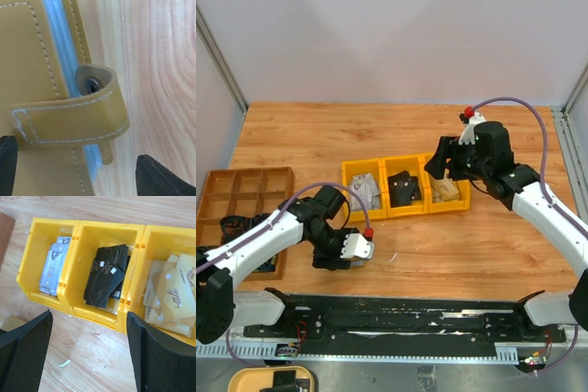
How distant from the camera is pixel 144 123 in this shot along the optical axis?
7.44 inches

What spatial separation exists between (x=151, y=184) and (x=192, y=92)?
0.272 ft

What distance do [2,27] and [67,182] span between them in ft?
0.228

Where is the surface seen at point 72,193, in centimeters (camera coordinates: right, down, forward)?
(-1.1, 4.2, 14.6)

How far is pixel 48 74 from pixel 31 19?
0.021 metres

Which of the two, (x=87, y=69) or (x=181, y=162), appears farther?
(x=181, y=162)

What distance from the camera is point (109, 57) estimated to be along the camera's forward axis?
0.172m

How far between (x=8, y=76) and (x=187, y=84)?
0.317ft

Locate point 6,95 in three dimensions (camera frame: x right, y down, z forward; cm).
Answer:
(-3.7, -0.1, 13.3)

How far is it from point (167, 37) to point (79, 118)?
0.231ft

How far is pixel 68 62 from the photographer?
0.428 feet

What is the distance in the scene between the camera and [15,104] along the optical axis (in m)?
0.134

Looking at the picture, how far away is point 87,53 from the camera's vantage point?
0.168 m

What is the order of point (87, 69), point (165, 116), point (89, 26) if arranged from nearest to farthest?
1. point (87, 69)
2. point (89, 26)
3. point (165, 116)

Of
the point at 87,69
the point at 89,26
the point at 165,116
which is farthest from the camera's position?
the point at 165,116

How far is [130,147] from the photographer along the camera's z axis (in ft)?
0.642

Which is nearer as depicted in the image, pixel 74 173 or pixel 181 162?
pixel 74 173

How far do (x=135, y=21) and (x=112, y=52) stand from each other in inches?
0.73

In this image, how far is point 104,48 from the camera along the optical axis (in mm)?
170

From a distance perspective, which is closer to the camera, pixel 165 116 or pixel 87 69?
pixel 87 69

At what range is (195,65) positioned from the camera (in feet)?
0.581

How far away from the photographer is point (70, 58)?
0.433 feet

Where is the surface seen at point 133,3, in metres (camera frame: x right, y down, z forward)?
(0.016, -0.044, 0.162)
